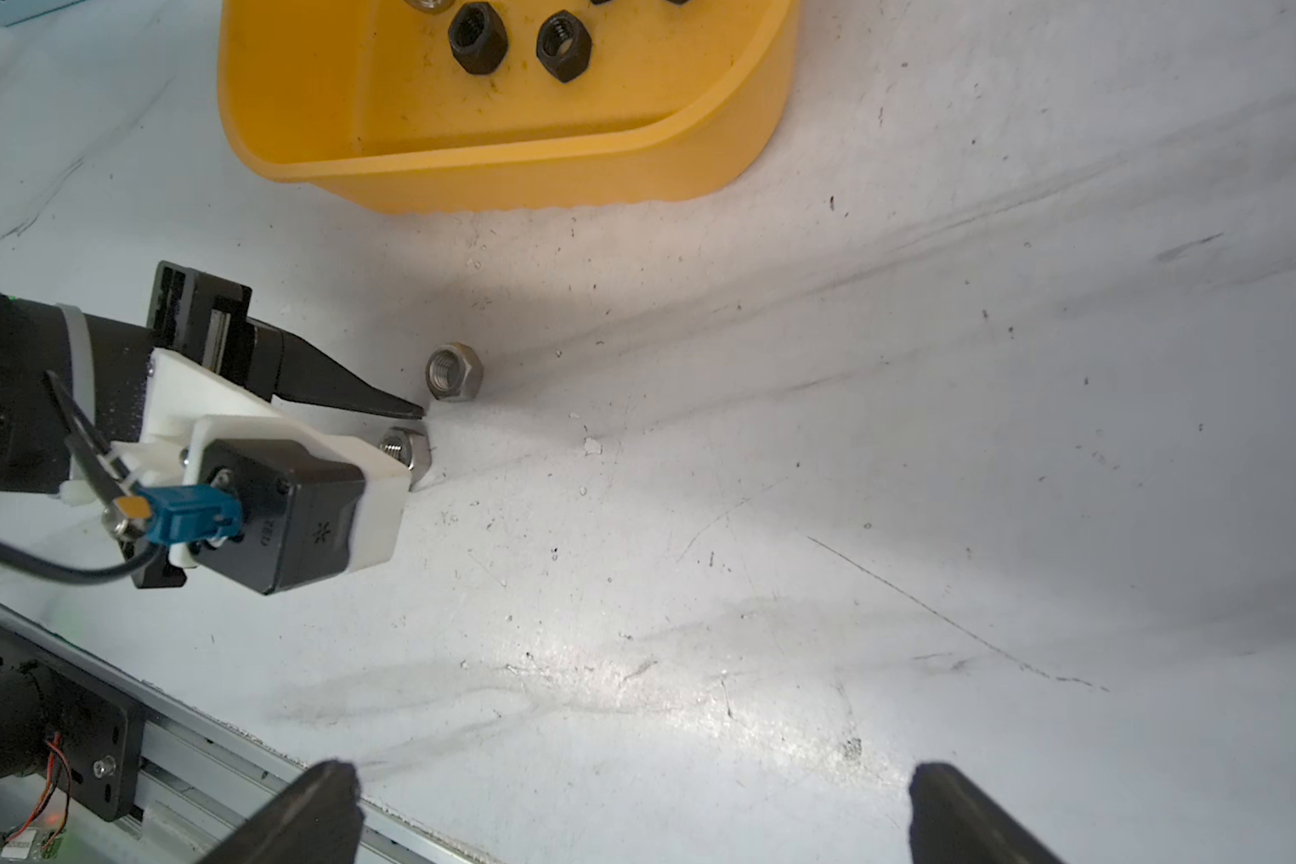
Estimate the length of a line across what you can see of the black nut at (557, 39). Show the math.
Physical size ≈ 2.6 cm
Endpoints: (542, 24), (586, 68)
Size in the image = √((586 − 542)² + (68 − 24)²) = 62 px
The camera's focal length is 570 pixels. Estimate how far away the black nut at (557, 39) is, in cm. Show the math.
Distance from the camera = focal length × physical size ÷ size in the image = 570 × 2.6 ÷ 62 = 23.9 cm
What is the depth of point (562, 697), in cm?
25.0
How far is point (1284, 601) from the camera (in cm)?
16.4
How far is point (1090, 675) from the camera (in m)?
0.180
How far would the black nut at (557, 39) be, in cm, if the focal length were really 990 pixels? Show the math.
Distance from the camera = focal length × physical size ÷ size in the image = 990 × 2.6 ÷ 62 = 41.5 cm
